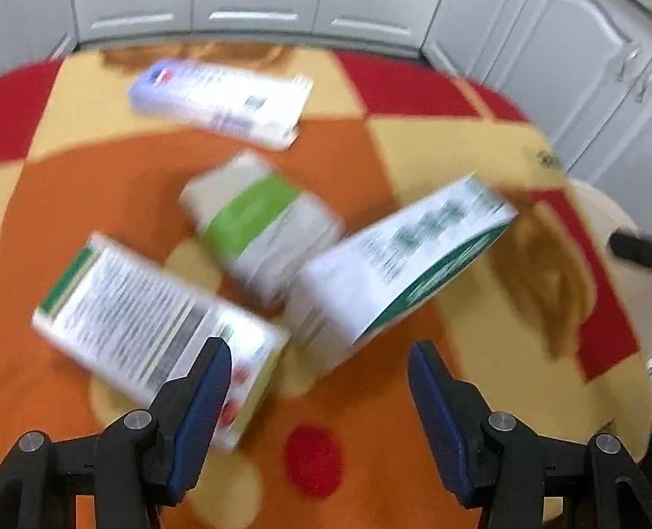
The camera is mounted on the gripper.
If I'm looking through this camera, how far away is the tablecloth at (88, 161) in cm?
20 centimeters.

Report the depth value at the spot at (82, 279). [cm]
14 centimeters.

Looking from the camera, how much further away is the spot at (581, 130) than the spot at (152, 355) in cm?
58 centimeters.

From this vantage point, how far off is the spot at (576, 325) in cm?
21 centimeters.

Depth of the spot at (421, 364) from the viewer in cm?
10 centimeters.

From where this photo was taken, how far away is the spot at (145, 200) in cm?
20 centimeters.

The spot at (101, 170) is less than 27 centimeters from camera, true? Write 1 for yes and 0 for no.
1

